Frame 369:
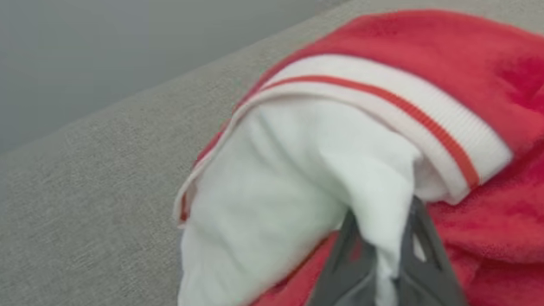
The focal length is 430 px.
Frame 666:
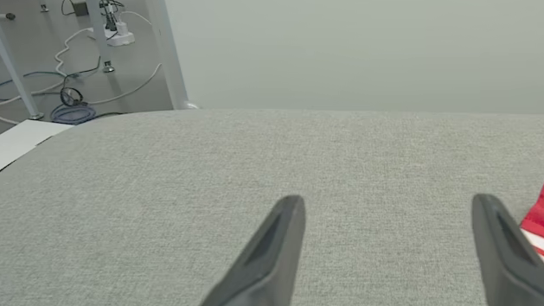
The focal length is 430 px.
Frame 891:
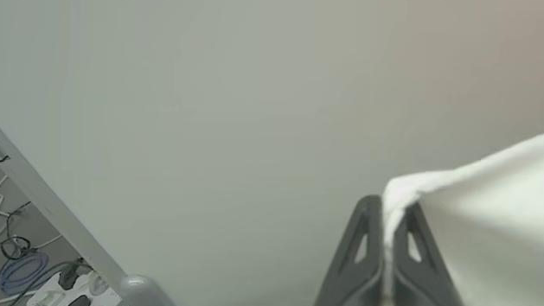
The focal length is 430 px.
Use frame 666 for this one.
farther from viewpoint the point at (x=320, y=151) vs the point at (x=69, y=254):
point at (x=320, y=151)
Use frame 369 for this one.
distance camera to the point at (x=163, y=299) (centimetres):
22
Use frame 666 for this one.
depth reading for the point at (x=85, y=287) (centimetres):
27
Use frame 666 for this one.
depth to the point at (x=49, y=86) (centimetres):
150
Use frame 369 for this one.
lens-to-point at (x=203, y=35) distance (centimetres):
58
